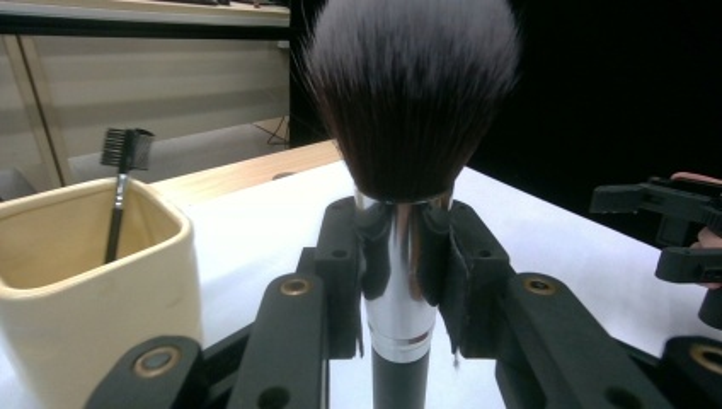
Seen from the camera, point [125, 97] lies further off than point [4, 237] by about 1116 mm.
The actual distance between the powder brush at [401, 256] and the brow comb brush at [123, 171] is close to 199 mm.
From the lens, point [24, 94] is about 1084 mm away.
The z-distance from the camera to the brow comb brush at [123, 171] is 214 mm.
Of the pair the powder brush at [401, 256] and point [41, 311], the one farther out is point [41, 311].
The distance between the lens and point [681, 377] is 54 mm.
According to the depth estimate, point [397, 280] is 88 mm from the camera.
